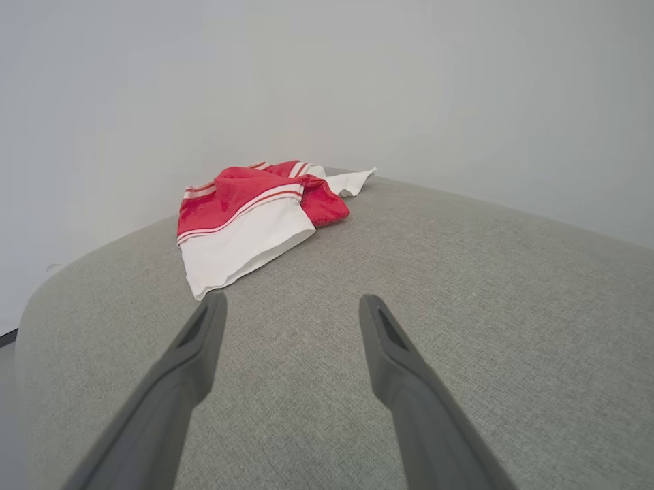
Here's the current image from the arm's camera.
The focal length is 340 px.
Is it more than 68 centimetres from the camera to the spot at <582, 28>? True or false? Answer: False
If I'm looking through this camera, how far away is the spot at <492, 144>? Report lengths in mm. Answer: 552
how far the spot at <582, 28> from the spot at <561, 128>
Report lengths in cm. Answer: 11.9
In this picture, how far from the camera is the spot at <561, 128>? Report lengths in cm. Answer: 48.1
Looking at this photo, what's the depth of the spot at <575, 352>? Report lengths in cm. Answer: 21.1
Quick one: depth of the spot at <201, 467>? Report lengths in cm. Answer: 18.2
